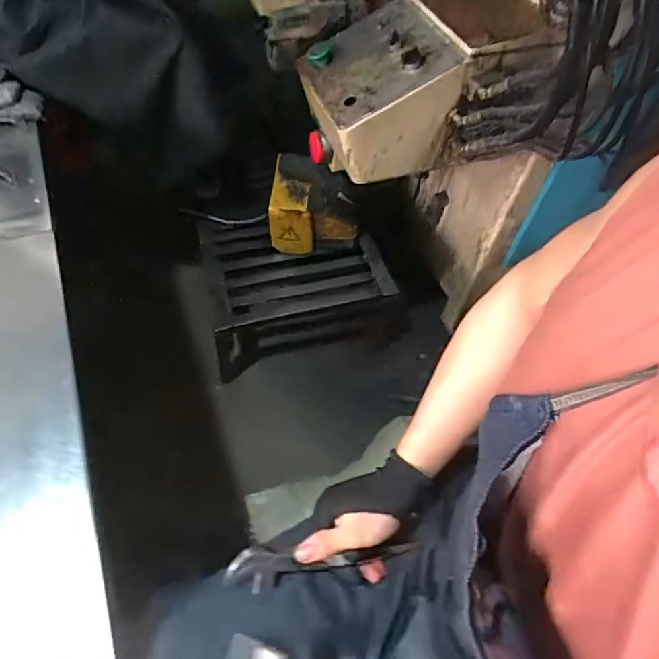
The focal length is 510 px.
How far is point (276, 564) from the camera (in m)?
0.486
